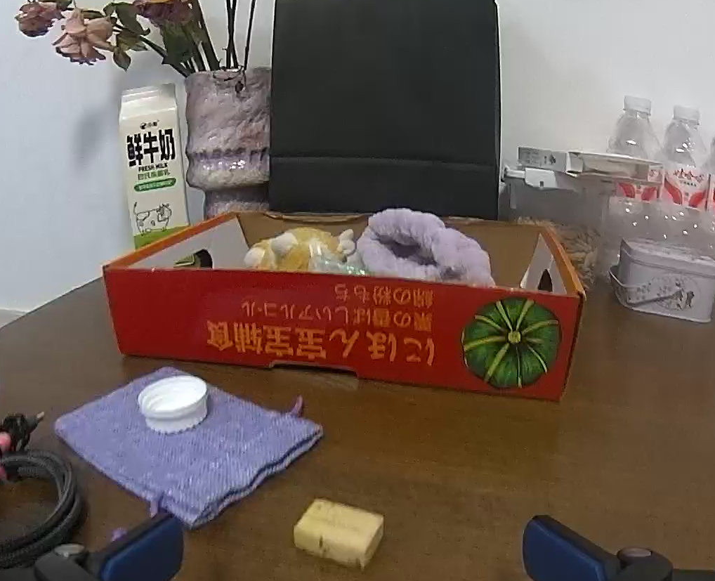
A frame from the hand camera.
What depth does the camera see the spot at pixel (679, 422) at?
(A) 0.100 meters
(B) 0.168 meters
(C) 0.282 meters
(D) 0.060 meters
(C) 0.282 meters
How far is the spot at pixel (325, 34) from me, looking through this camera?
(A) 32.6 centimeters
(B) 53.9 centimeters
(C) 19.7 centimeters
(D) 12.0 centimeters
(B) 53.9 centimeters
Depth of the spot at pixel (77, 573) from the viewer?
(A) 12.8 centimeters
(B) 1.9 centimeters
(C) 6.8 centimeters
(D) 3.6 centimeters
(C) 6.8 centimeters
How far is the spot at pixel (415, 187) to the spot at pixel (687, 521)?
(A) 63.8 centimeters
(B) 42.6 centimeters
(B) 42.6 centimeters
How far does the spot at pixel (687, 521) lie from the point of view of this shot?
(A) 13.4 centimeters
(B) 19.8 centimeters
(B) 19.8 centimeters
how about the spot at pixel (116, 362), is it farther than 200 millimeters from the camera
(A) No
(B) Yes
(B) Yes
